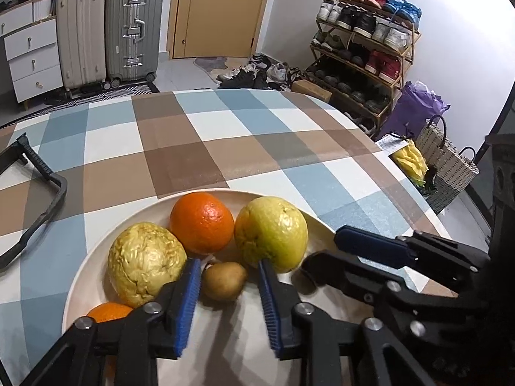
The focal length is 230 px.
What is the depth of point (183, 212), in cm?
13.3
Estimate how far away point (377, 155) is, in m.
0.320
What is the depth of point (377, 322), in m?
0.061
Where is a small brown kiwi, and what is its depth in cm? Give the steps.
Position in the image: (224, 280)
Endpoints: (219, 302), (227, 261)
Size in pixels = √((227 − 219)² + (302 − 261)²) = 42 px
Real size ≈ 2.5 cm
Distance = focal length × real size ÷ size in pixels = 230 × 2.5 ÷ 42 = 13.7 cm
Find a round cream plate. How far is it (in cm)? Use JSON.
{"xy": [85, 280], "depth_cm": 11.1}
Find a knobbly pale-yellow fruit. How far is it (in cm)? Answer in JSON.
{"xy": [145, 262], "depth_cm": 10.4}
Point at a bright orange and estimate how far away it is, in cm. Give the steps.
Position in the image: (202, 222)
Endpoints: (180, 197), (222, 249)
Size in pixels = √((222 − 180)² + (249 − 197)²) = 67 px
Real size ≈ 4.1 cm
Distance = focal length × real size ÷ size in pixels = 230 × 4.1 ÷ 67 = 14.1 cm
